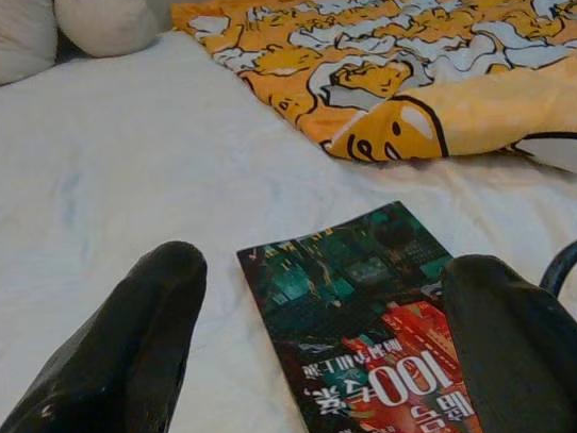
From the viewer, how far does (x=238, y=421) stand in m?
0.236

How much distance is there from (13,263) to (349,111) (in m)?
0.389

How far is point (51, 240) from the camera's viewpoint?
15.73 inches

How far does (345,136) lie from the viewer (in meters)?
0.450

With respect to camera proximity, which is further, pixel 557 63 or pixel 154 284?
pixel 557 63

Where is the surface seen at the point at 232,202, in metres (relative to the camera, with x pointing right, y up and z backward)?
(-0.054, 0.013, -0.419)

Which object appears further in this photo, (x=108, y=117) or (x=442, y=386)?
(x=108, y=117)

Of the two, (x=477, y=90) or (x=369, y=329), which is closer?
(x=369, y=329)

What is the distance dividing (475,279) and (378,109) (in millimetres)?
372

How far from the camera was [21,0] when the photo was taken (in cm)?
87.3

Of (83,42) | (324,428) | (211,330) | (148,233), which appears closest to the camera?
(324,428)

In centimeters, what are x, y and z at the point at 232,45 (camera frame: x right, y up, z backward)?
(-11.1, 34.0, -86.6)

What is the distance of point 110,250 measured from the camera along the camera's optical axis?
1.240 ft

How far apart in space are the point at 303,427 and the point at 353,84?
1.556 feet

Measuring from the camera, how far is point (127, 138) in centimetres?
57.6

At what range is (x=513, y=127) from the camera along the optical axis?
37.6cm

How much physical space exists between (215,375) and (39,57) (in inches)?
36.24

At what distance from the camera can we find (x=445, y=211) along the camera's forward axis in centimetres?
36.4

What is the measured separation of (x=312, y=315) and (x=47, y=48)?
3.085ft

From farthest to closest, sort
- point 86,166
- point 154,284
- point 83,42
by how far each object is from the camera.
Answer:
point 83,42 → point 86,166 → point 154,284

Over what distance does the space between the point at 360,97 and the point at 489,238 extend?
29.0cm

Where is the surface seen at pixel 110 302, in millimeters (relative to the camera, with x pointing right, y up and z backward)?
(-30, -15, -73)

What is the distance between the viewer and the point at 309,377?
247mm
